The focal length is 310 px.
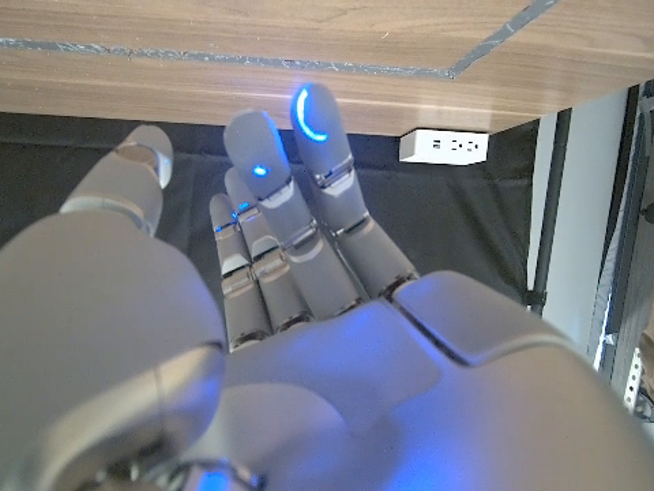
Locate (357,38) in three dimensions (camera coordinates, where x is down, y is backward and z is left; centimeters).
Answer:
(-17.7, -29.4, -2.6)

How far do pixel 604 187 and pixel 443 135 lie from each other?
58.47 inches

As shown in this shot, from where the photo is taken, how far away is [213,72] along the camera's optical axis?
1.158 feet

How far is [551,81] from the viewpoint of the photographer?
15.39 inches

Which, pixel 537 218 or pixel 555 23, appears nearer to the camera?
pixel 555 23

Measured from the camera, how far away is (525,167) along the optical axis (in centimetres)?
63.7

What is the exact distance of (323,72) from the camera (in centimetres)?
35.9

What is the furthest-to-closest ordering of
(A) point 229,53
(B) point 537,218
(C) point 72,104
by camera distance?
1. (B) point 537,218
2. (C) point 72,104
3. (A) point 229,53

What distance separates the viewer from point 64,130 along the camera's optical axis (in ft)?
1.64

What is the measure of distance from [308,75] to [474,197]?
447 millimetres

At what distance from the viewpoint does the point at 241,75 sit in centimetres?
36.2

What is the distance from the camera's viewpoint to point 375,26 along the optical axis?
27.6cm

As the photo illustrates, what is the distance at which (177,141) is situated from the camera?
55.4cm

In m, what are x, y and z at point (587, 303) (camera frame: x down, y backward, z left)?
(0.262, -1.657, -1.249)

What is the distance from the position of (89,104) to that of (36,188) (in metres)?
0.19

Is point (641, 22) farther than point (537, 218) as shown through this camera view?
No

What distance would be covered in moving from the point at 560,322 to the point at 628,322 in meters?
0.25

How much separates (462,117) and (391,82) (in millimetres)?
190

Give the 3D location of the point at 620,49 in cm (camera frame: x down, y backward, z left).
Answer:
(-16.6, -32.5, -26.8)

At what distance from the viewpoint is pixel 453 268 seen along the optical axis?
0.67 metres

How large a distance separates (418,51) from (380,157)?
32.4cm

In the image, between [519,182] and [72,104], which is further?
[519,182]

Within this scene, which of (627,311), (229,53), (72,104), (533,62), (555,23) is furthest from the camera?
(627,311)
